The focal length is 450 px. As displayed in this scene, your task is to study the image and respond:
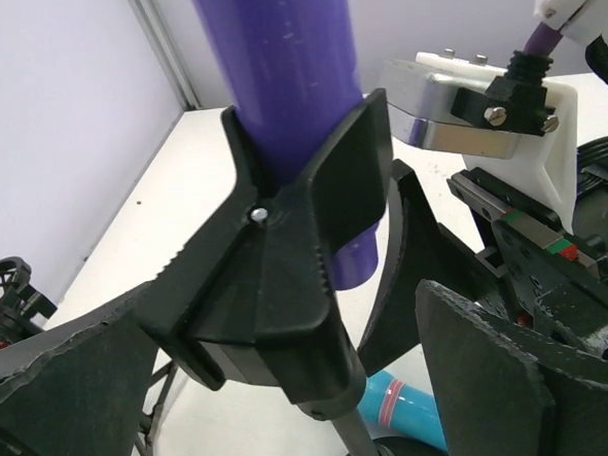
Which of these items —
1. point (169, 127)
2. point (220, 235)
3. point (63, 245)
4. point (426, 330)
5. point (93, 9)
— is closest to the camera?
point (220, 235)

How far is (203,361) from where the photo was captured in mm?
84

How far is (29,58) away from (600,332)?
63.3 cm

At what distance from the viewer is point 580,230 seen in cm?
17.8

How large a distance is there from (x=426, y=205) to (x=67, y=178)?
521 mm

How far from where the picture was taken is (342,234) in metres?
0.108

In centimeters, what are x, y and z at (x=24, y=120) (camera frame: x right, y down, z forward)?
(-33.7, -12.9, 52.8)

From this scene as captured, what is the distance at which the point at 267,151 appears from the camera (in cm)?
10.4

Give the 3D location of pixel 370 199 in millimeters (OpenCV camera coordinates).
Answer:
(17, -7, 113)

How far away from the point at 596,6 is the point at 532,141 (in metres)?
0.045

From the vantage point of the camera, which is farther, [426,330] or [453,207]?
[453,207]

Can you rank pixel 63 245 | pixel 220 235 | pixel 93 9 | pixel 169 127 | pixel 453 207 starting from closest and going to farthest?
pixel 220 235 → pixel 453 207 → pixel 63 245 → pixel 93 9 → pixel 169 127

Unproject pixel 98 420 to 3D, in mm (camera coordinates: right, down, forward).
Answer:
(-45, 42, 95)

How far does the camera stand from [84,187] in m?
0.607

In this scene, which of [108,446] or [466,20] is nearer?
[108,446]

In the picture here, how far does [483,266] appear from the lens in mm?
213

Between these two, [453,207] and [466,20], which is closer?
[453,207]

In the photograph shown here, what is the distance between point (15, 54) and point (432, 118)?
56.4 cm

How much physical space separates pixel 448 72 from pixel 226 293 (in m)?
0.104

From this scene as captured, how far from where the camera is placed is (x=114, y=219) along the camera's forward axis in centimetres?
63.4

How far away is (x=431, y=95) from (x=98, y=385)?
121 millimetres

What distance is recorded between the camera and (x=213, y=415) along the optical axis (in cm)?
39.7

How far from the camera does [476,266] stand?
0.220 m
